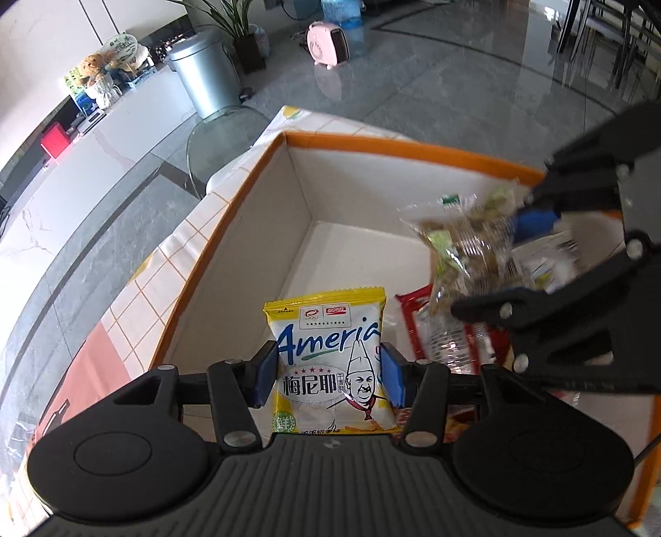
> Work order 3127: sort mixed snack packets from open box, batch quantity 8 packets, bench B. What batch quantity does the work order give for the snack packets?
The work order gives a batch quantity of 8 packets.
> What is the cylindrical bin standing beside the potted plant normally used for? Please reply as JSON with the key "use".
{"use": "holding rubbish until it is thrown out"}
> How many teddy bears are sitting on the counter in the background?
Just one.
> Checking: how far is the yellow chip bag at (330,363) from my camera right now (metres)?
About 0.138 meters
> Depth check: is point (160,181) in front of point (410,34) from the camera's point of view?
Yes
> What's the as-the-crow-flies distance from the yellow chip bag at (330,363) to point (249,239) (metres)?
About 0.115 meters
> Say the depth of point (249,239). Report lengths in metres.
About 0.213 meters
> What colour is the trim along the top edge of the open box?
The trim along the box's top edge is orange.
